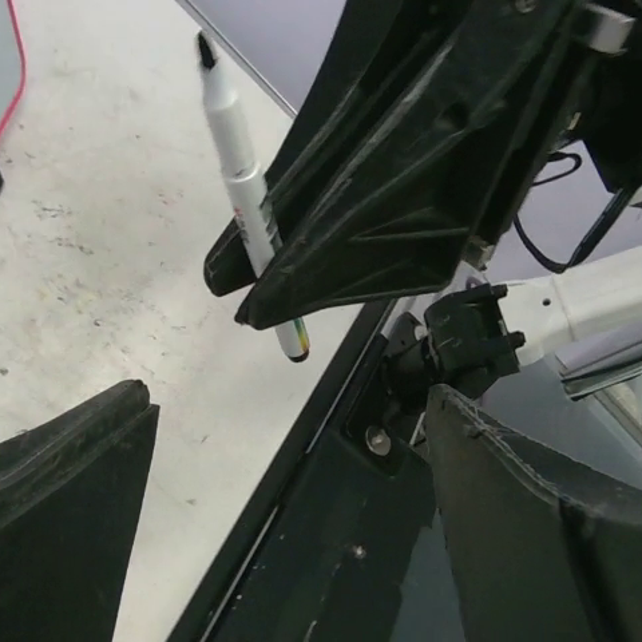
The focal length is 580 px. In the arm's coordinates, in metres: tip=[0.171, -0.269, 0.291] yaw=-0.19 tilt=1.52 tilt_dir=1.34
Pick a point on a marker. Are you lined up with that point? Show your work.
Marker: at (244, 177)
Going straight down, the gripper lands at: (17, 581)
Gap right in the picture: about -0.031 m (measured parallel to the ground, though from here the point appears right of the landing spot)
Gap up in the picture: about 0.038 m
Picture right, in the arm's axes = (cos(yaw), sin(yaw)) = (cos(-0.19), sin(-0.19)) = (0.982, -0.189)
Picture up, in the arm's axes = (-sin(yaw), cos(yaw)) = (0.189, 0.982)
Move = gap right * picture right + gap up * picture up = -0.031 * (0.982, -0.189) + 0.038 * (0.189, 0.982) = (-0.023, 0.043) m
Target = tip + move = (0.171, -0.269) + (-0.023, 0.043) = (0.148, -0.226) m
Distance to move = sqrt((-0.023)^2 + 0.043^2) = 0.049 m
Lined up (within 0.02 m)? 0.049 >= 0.02, so no
